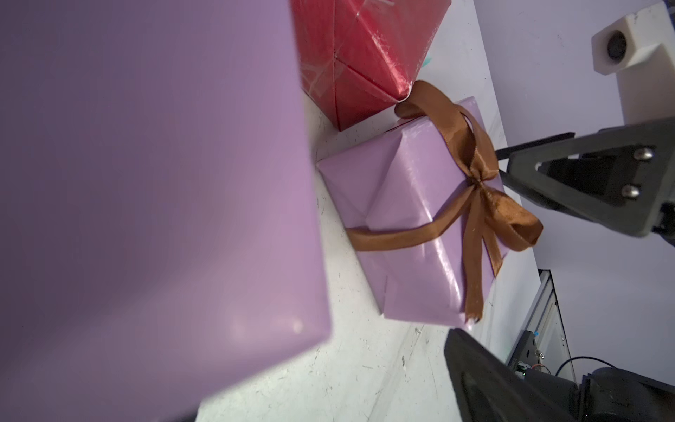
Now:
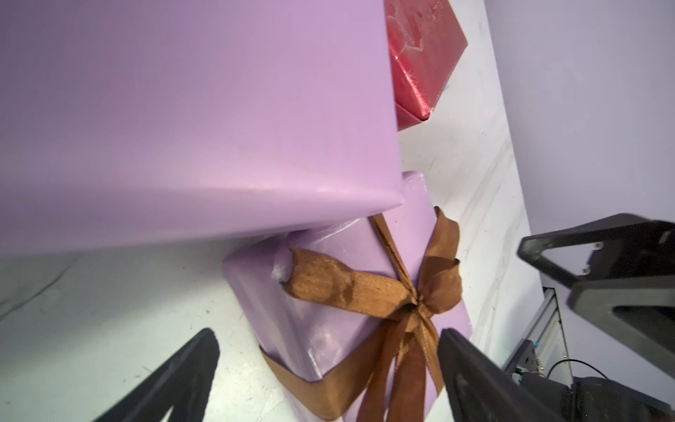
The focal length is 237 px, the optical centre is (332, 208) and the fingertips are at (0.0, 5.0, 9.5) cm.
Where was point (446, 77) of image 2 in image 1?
[427, 41]
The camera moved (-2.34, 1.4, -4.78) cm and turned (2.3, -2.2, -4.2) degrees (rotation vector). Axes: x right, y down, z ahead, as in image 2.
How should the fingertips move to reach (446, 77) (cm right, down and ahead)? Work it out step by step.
Same point in image 1: (427, 41)
Lens distortion: small
Without the rotation = (427, 41) rotated by (-2.3, 2.2, 4.2) degrees = (447, 60)
Parallax in y = 60 - 77 = -17 px
Pixels from centre = 60 - 208 = -148 px
Depth = (focal length * move down - pixels from centre * move ahead) / parallax = (237 * 1.4 - (-148) * (-4.78)) / (-17) = (331.8 - 707.44) / (-17) = -375.64 / (-17) = 22.1 cm
Right of the camera ≈ 10.7 cm
Down from the camera ≈ -11.5 cm
From the fingertips = (right, down, depth) - fingertips = (10.7, -11.5, 22.1) - (0.0, 5.0, 9.5) = (10.7, -16.5, 12.6) cm
Is that point where the fingertips would close? no
